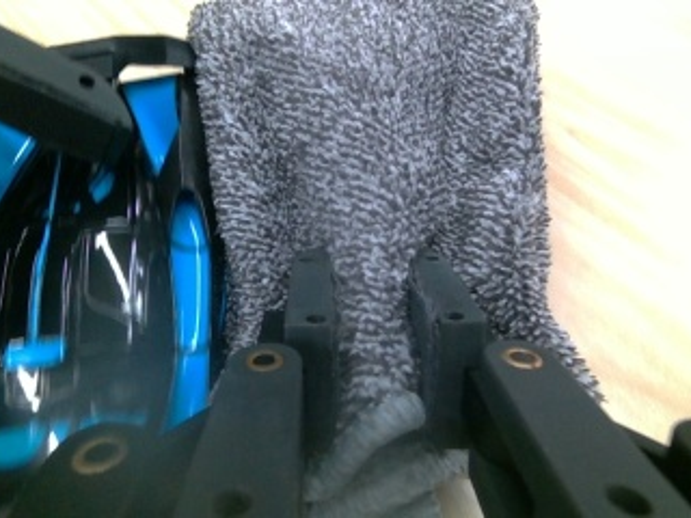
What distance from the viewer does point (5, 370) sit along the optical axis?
3.47 inches

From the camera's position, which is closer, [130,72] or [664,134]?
[130,72]

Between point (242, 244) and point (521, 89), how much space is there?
6.7 centimetres

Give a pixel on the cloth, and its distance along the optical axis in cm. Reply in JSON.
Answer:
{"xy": [376, 130], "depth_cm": 9.1}

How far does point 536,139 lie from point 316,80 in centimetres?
4.7

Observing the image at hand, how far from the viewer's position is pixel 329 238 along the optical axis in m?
0.090

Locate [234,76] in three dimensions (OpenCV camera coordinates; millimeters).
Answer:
(-24, -39, 98)

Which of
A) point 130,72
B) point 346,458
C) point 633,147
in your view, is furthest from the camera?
point 633,147

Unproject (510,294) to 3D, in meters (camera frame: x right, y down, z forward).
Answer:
(0.030, 0.007, 0.088)

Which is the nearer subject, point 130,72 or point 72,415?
point 72,415

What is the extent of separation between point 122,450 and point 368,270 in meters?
0.048

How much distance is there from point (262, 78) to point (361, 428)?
71 mm

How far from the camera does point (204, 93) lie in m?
0.099

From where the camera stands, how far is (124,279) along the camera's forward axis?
0.097m

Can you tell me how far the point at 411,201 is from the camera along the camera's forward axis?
0.090 metres

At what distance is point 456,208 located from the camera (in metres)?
0.093

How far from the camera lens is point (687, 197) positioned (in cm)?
13.7

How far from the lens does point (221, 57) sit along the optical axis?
99 mm
